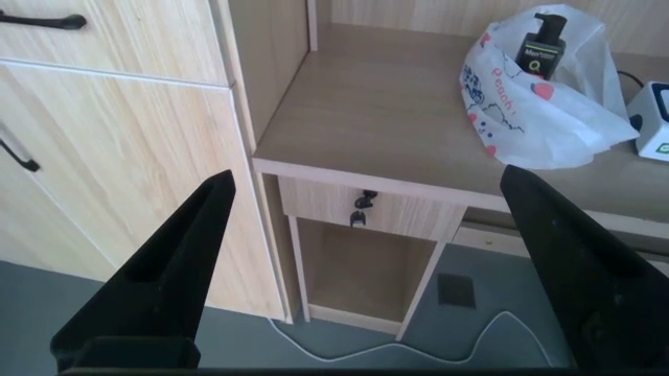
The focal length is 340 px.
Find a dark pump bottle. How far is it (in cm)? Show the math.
Location: (541, 47)
Edges: (526, 36), (562, 52)
Size in the image = √((562 - 526)² + (52 - 36)²) = 39 px
Physical size ≈ 5.8 cm
Depth = focal length · physical size / size in the image = 340 · 5.8 / 39 = 50.6 cm
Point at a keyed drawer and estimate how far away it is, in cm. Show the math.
Location: (408, 215)
Edges: (281, 194), (458, 224)
Size in the image = √((458 - 281)² + (224 - 194)²) = 180 px
Physical size ≈ 27.2 cm
Depth = focal length · physical size / size in the image = 340 · 27.2 / 180 = 51.4 cm
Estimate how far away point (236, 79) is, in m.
0.41
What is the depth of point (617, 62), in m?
0.66
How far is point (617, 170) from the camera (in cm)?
47.6
